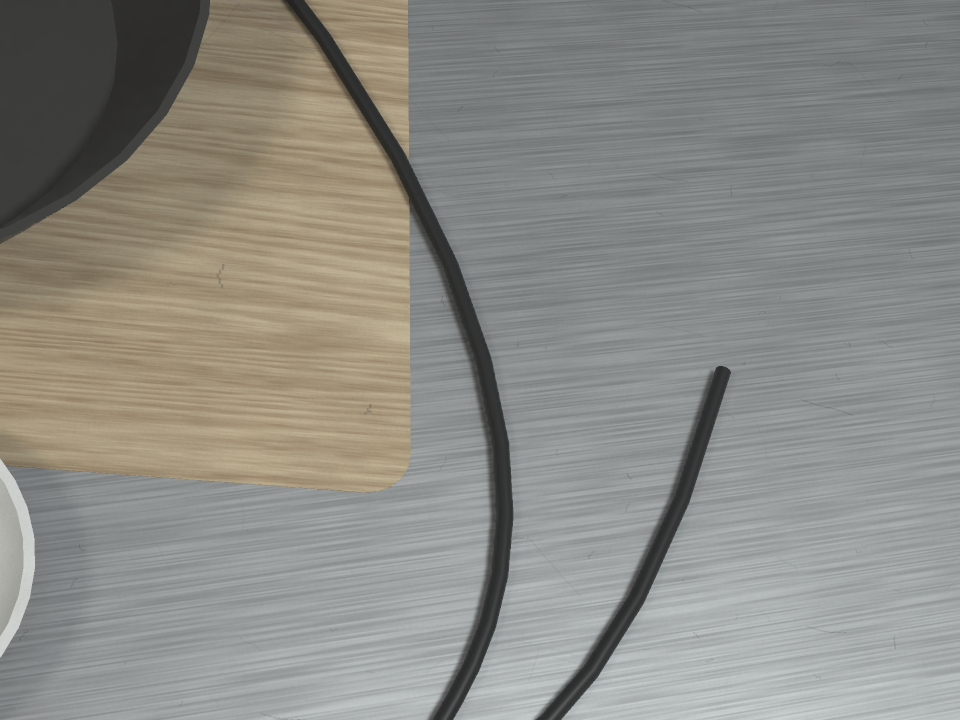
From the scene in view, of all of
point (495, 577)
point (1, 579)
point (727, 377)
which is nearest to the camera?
point (1, 579)

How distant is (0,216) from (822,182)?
10.93 inches

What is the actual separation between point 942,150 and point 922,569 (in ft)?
0.554

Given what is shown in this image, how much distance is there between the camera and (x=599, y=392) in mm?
639

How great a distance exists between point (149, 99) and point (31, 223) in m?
0.066

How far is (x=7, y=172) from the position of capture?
2.068 ft

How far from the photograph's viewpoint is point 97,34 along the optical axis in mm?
665

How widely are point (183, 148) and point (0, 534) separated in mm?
155

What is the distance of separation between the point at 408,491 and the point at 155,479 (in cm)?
7.5

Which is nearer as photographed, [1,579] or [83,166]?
[1,579]

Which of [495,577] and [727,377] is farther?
[727,377]

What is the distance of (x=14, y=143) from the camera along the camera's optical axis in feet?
2.088

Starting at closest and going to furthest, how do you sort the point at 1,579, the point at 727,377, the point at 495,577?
the point at 1,579 → the point at 495,577 → the point at 727,377

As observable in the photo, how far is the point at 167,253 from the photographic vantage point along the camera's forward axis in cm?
63.2

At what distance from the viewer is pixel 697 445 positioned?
63.0cm

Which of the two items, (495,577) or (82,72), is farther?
(82,72)

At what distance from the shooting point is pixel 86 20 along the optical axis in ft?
2.188

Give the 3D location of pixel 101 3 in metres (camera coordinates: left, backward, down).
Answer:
(0.125, -0.672, -0.118)

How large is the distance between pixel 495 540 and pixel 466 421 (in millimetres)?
43

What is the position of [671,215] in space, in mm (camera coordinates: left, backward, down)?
(-64, -681, -48)

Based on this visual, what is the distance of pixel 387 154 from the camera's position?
0.667 m

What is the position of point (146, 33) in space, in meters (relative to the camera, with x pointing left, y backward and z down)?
(0.107, -0.650, -0.104)

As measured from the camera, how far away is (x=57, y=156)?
0.637m
